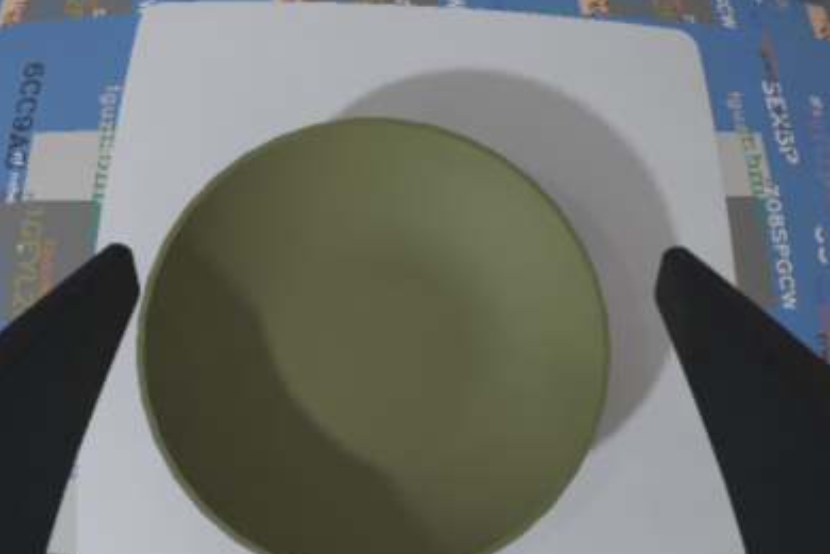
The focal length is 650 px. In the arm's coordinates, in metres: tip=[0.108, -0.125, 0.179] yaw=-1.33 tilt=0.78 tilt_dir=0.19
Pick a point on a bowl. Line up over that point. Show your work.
Bowl: pixel (373, 352)
Spot straight below the gripper: (377, 353)
Error right in the picture ≈ -0.002 m
Error up in the picture ≈ 0.000 m
Picture right, in the arm's axes = (cos(yaw), sin(yaw)) = (cos(-1.33), sin(-1.33)) = (0.238, -0.971)
Picture up, in the arm's axes = (-sin(yaw), cos(yaw)) = (0.971, 0.238)
Move = error right × picture right + error up × picture up = -0.002 × (0.238, -0.971) + 0.000 × (0.971, 0.238) = (0.000, 0.002) m
New position = tip + move = (0.108, -0.125) + (0.000, 0.002) = (0.108, -0.123) m
Length of the move = √(0.000² + 0.002²) = 0.002 m
Lined up before the move (within 0.02 m)? 0.002 < 0.02, so yes
